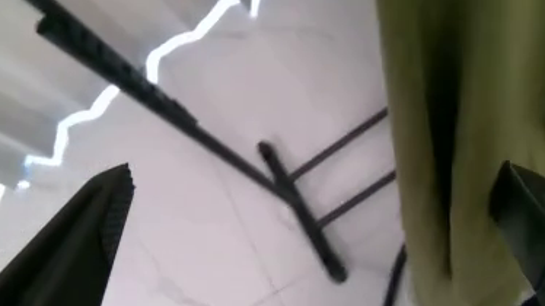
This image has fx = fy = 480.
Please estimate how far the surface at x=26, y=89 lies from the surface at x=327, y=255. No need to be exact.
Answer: 39 in.
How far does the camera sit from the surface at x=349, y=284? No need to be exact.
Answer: 40 in.
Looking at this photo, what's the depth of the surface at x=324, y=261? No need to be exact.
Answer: 41 in.
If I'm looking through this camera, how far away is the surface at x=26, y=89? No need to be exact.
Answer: 55 in.
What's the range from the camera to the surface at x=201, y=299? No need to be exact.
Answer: 45 in.
